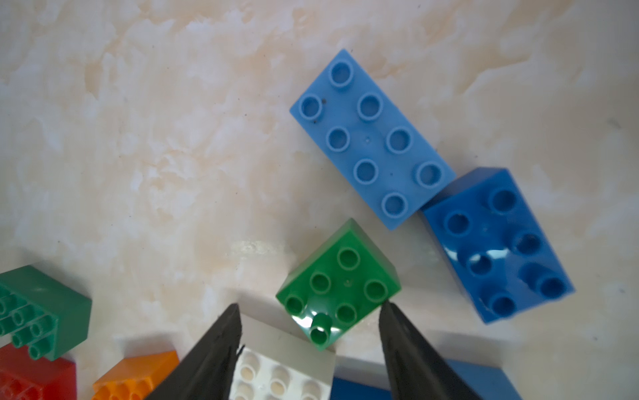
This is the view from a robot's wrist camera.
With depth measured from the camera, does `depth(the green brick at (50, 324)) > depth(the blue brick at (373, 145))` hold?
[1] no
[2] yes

[2] yes

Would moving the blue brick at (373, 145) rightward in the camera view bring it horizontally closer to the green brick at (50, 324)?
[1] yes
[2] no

[2] no

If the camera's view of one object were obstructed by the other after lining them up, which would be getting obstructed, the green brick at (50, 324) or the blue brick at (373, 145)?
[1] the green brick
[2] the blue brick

[1] the green brick

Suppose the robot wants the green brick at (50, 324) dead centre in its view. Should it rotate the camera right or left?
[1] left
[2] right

[1] left

